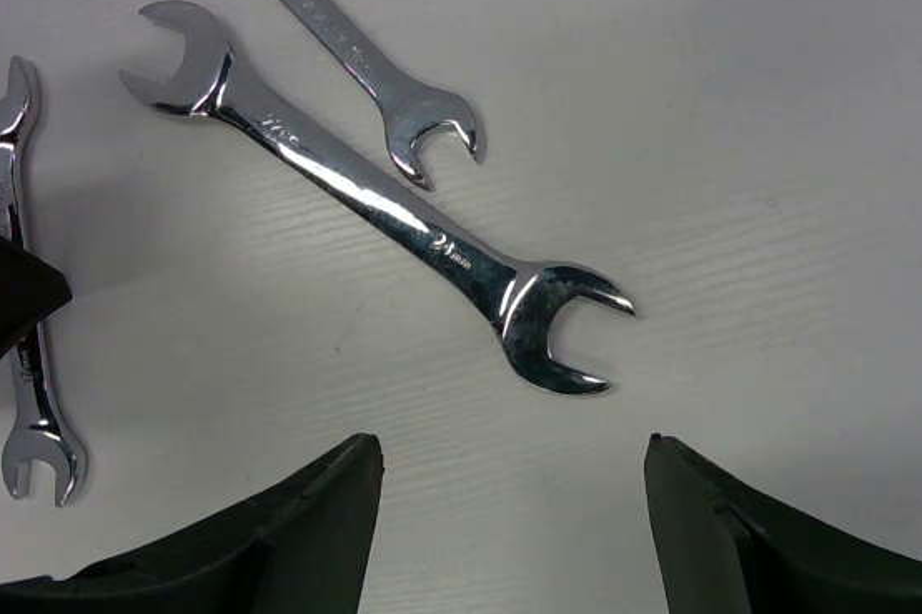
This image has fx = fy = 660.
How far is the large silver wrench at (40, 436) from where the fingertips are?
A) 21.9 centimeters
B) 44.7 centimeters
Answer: A
